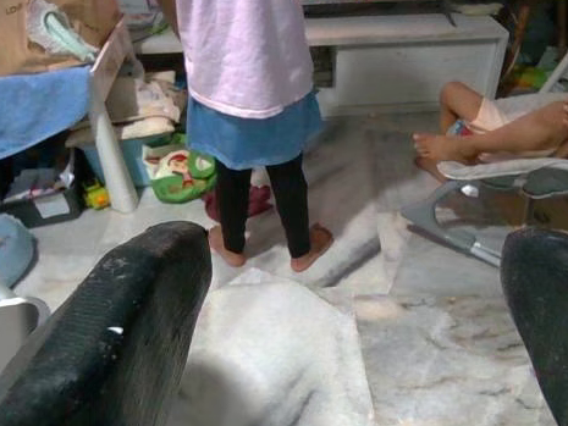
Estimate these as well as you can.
<question>What's the depth of the point at 329,325 in this frame? Roughly is fine. Tell me briefly.</question>
<answer>It's roughly 1047 millimeters from the lens.</answer>
<question>distance from camera to the point at 105,242? Roughly is fine. Tell me briefly.</question>
<answer>I'd say 1301 millimeters.</answer>
<question>What's the camera depth reading for the point at 325,263? Roughly is fine. Tell me briefly.</question>
<answer>About 1192 millimeters.</answer>
<question>how far away is the point at 71,271 from the point at 163,260
Roughly is fine. Tell me briefly.</question>
<answer>Approximately 1253 millimeters.</answer>
<question>Work out which of the point at 71,271 and the point at 163,260 is closer to the camera. Tell me briefly.</question>
<answer>It looks like the point at 163,260 is nearer.</answer>
